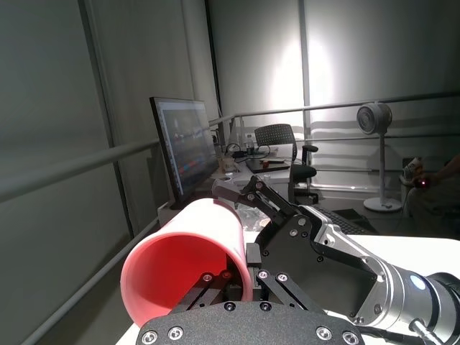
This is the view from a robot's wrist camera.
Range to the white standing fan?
Roughly 237.7 centimeters from the viewpoint.
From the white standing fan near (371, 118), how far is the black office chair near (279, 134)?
About 84.9 centimeters apart.
